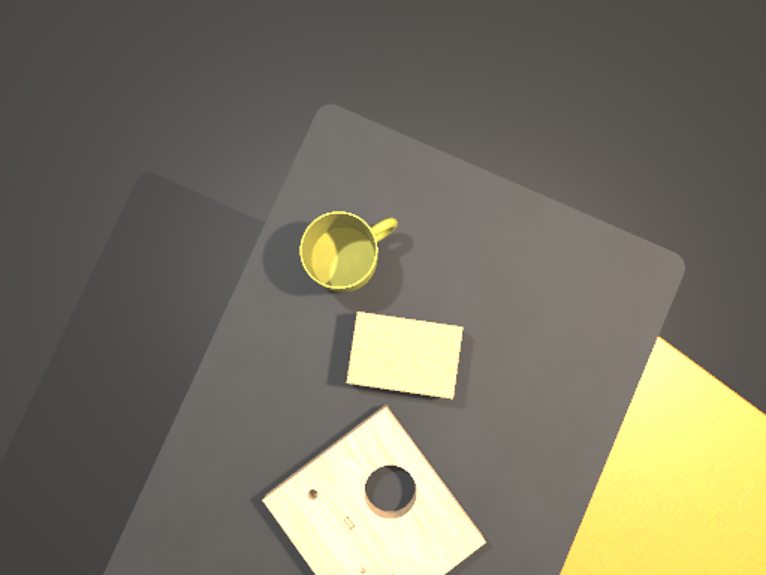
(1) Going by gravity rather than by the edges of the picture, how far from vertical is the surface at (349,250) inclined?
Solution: 90 degrees
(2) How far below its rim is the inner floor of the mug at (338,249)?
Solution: 7.5 cm
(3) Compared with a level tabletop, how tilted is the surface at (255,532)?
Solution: 0 degrees
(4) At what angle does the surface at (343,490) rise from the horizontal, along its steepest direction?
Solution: 0 degrees
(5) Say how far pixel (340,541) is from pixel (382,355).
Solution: 19.1 cm
